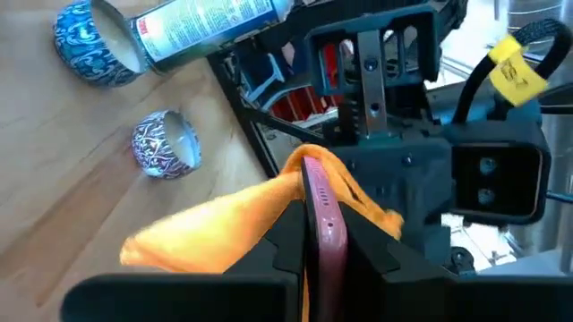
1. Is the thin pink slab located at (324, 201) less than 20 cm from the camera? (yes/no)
yes
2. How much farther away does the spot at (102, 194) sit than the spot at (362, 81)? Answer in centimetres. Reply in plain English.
About 5.2 cm.
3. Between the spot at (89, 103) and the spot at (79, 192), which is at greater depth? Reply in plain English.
The spot at (89, 103), it's more distant.
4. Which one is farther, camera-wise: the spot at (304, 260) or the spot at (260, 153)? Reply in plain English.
Farther: the spot at (260, 153)
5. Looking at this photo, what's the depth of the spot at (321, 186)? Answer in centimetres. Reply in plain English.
It's about 9.9 cm away.
